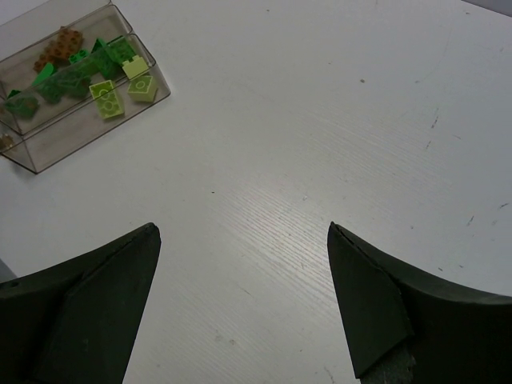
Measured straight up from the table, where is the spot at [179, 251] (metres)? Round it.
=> 0.00
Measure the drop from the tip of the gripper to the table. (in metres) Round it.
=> 0.21
